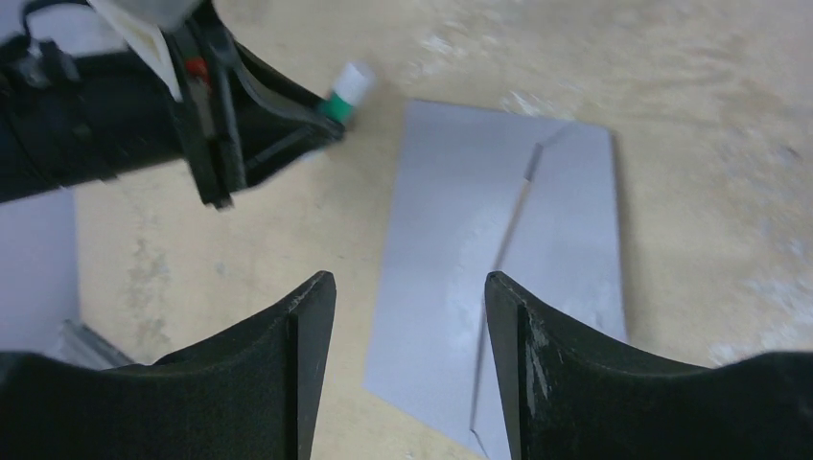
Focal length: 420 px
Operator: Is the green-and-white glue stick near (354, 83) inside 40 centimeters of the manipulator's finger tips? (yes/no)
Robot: yes
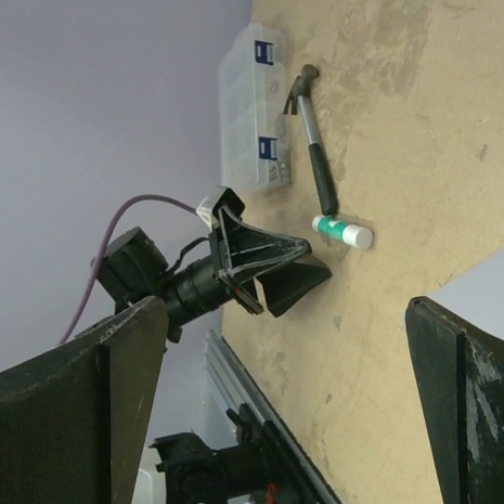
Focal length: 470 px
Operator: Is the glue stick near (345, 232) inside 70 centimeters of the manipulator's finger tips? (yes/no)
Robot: yes
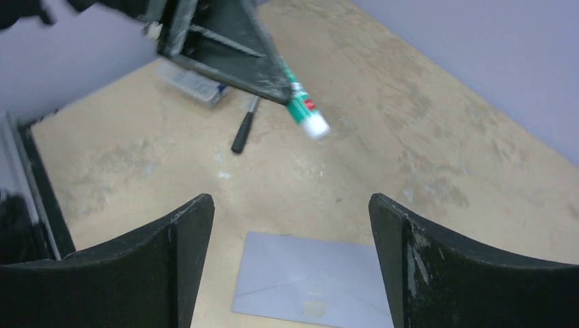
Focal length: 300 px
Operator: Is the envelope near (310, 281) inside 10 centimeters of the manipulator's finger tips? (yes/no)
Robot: no
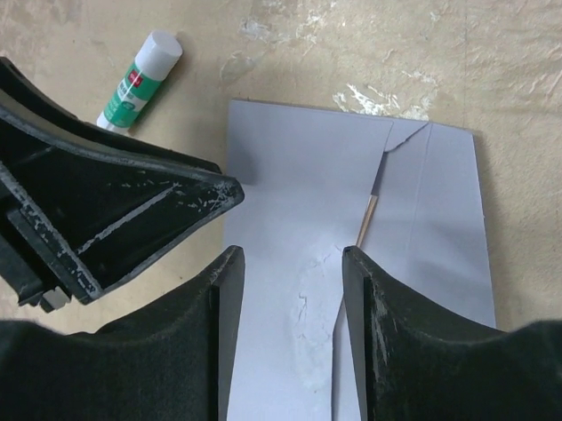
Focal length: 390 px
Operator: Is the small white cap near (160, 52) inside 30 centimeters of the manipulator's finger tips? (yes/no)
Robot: yes
